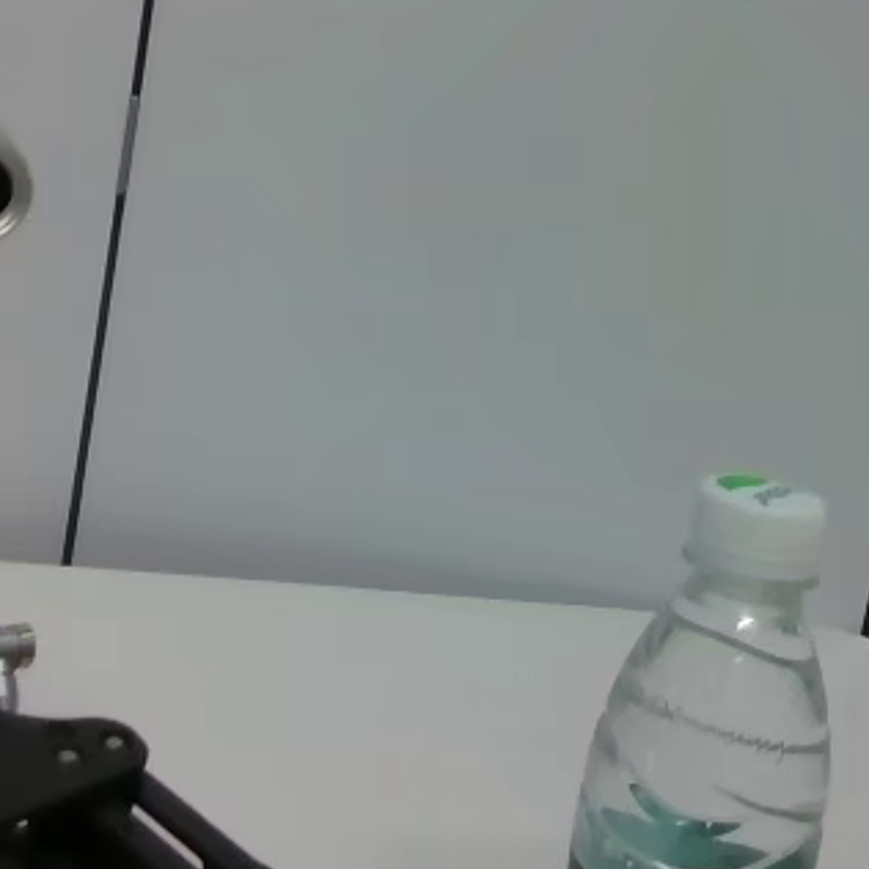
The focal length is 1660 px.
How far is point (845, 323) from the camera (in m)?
0.846
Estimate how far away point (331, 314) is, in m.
0.794
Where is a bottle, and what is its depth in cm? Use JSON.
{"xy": [721, 735], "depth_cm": 39.3}
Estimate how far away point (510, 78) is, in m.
0.788
